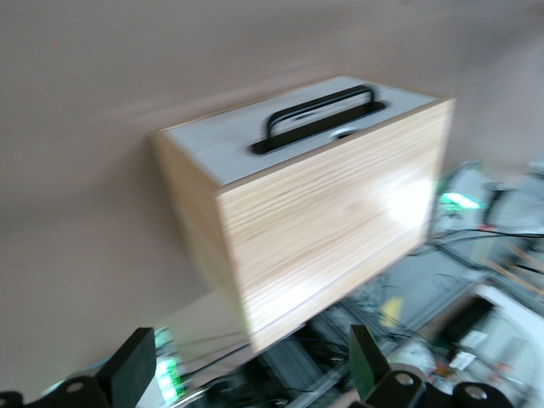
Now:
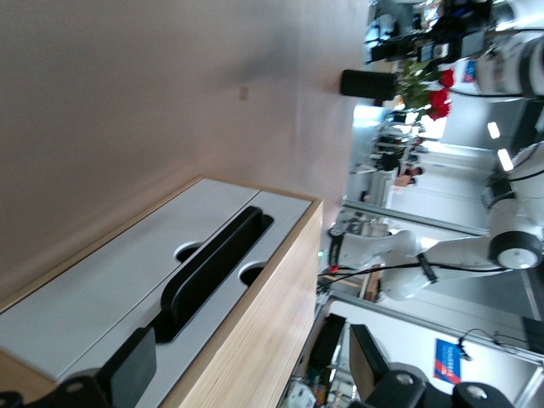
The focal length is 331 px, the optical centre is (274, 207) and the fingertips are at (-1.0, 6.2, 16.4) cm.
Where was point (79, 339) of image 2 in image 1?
[213, 143]
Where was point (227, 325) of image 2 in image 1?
[304, 155]
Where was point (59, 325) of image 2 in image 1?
[206, 136]
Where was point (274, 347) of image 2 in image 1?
[360, 217]
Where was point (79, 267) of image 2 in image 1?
[231, 112]
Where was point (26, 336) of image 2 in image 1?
[189, 135]
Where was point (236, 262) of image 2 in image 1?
[335, 125]
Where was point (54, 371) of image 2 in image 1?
[195, 152]
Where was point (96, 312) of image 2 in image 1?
[228, 134]
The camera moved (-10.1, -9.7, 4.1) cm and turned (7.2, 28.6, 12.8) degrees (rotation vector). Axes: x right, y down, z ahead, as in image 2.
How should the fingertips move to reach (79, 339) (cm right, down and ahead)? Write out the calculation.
Same point in image 1: (213, 143)
Lens distortion: small
Corrected for the turn = (213, 143) rotated by (-7.2, -28.6, -12.8) degrees = (-3, 215)
Shift in y = 215 − 339 = -124 px
Pixels from centre = 215 − 207 = 8 px
Depth = (focal length × move down − pixels from centre × move ahead) / shift = (331 × (-9.7) − 8 × 4.1) / (-124) = (-3210.7 − 32.8) / (-124) = -3243.5 / (-124) = 26.2 cm
Right of the camera ≈ -15.7 cm
Down from the camera ≈ 10.5 cm
Offset = (right, down, depth) − fingertips = (-15.7, 10.5, 26.2) − (-1.0, 6.2, 16.4) = (-14.7, 4.3, 9.8) cm
If I closed now, would that point be between the fingertips? no
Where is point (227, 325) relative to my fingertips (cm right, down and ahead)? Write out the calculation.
Same point in image 1: (304, 155)
Lens distortion: small
Corrected for the turn = (304, 155) rotated by (-7.2, -28.6, -12.8) degrees = (124, 209)
Shift in y = 209 − 325 = -116 px
Pixels from centre = 209 − 207 = 2 px
Depth = (focal length × move down − pixels from centre × move ahead) / shift = (331 × (-9.7) − 2 × 4.1) / (-116) = (-3210.7 − 8.2) / (-116) = -3218.9 / (-116) = 27.7 cm
Right of the camera = (x − centre x) × depth / focal length = (227 − 274) × 27.7 / 331 = -3.9 cm
Down from the camera = (y − centre y) × depth / focal length = (325 − 207) × 27.7 / 331 = 9.9 cm
Offset = (right, down, depth) − fingertips = (-3.9, 9.9, 27.7) − (-1.0, 6.2, 16.4) = (-2.9, 3.7, 11.3) cm
If I closed now, would that point be between the fingertips? no
